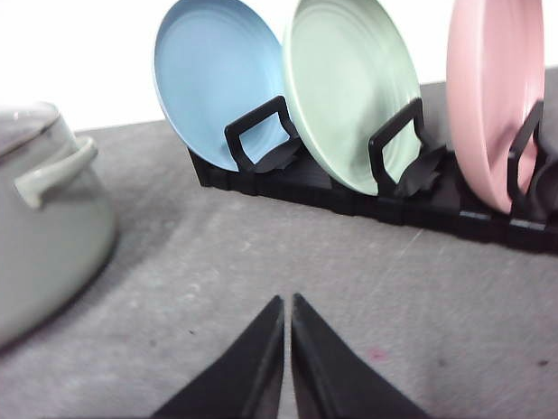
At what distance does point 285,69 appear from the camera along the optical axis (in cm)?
31.6

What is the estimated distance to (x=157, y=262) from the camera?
15.24 inches

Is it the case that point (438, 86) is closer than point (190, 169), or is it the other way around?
point (190, 169)

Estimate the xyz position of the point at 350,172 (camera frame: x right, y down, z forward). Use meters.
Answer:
(0.064, -0.033, 0.363)

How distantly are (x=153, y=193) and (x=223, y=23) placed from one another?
0.22 meters

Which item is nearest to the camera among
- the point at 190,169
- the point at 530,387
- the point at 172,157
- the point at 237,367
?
the point at 237,367

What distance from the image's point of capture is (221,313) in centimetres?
30.9

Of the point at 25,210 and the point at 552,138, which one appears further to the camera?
the point at 552,138

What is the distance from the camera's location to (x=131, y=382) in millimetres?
269

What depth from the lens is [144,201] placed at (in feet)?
1.66

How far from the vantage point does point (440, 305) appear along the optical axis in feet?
0.90

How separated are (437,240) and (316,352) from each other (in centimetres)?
27.2

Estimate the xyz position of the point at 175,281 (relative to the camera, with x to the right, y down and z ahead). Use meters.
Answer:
(-0.090, 0.062, 0.356)

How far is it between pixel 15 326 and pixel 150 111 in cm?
58.0

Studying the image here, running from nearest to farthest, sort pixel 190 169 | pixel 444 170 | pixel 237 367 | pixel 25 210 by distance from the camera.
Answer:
pixel 237 367
pixel 25 210
pixel 444 170
pixel 190 169

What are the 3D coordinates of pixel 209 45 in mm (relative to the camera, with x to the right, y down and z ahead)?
(-79, -189, 474)

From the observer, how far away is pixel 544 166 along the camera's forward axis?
0.34m

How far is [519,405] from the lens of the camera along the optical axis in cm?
20.9

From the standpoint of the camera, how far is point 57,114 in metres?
0.37

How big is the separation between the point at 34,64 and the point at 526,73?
33.25 inches

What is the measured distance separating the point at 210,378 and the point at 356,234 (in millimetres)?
294

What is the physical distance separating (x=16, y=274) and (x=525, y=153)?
1.363ft
